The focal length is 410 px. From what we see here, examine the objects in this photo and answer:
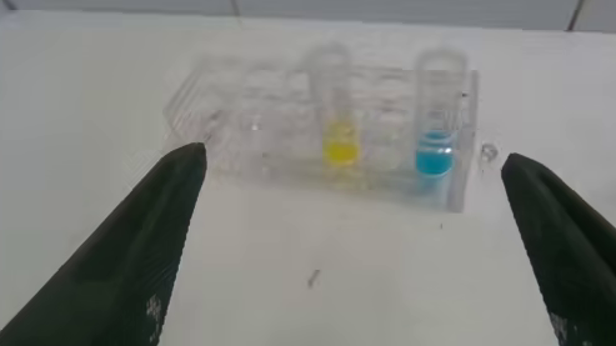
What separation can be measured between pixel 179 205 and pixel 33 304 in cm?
3.8

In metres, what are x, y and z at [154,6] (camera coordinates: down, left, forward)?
(-0.229, 0.212, 0.567)

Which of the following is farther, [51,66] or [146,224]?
[51,66]

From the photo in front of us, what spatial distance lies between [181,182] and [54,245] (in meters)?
0.315

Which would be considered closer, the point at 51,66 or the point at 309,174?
the point at 309,174

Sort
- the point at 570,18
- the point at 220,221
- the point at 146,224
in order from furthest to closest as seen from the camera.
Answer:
the point at 570,18 > the point at 220,221 > the point at 146,224

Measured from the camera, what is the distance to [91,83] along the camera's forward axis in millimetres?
492

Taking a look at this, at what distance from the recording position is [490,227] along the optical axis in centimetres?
30.1

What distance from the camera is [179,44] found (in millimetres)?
518

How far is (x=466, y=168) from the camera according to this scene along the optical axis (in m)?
0.338

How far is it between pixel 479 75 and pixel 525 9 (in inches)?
3.75

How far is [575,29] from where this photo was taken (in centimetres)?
42.3

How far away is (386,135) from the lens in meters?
0.311

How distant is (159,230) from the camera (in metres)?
0.090

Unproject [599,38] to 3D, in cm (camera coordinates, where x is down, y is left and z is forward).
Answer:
(-14.2, -30.6, 41.6)

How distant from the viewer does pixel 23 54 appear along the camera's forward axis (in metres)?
0.559

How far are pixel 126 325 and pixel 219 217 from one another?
0.896 ft

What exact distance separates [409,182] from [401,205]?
2.2 cm

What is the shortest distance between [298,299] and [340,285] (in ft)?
0.105

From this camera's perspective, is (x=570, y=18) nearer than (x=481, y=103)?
No

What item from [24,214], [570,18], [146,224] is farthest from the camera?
[570,18]

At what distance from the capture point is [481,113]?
0.374 m

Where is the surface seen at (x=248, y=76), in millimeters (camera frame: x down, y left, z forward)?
(-106, 66, 453)
